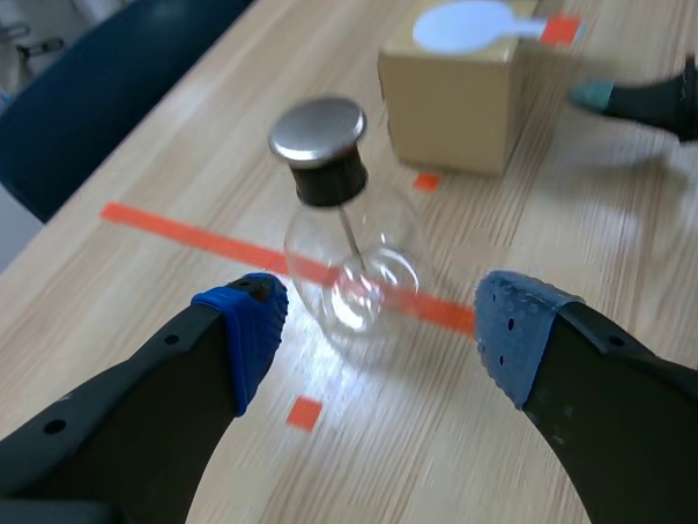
Q1. Estimate, in the real 3D scene, the distance from pixel (660, 97) to pixel (258, 184). (in m)
A1. 0.331

Q2. Estimate, in the real 3D scene, the distance from pixel (94, 6) to pixel (279, 28). (in m)
A2. 1.925

Q3. Estimate, in the real 3D scene, the distance from pixel (27, 348) to pixel (584, 76). (in m)
A3. 0.564

Q4. I want to know how far pixel (279, 28) is from the camera. (in m)
A4. 0.624

